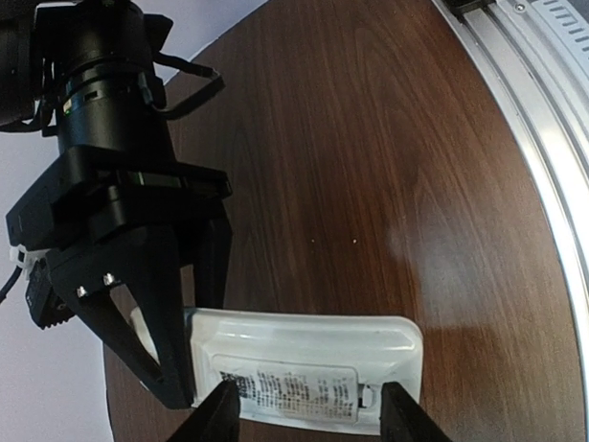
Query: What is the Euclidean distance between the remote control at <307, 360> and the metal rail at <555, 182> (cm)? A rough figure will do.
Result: 22
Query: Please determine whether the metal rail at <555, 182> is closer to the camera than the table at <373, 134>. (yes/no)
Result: Yes
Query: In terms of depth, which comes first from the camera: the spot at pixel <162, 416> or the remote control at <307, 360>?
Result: remote control at <307, 360>
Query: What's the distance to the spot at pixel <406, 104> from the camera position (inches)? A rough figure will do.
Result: 11
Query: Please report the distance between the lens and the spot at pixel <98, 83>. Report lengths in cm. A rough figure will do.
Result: 11
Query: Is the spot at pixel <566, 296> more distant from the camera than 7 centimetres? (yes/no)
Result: Yes
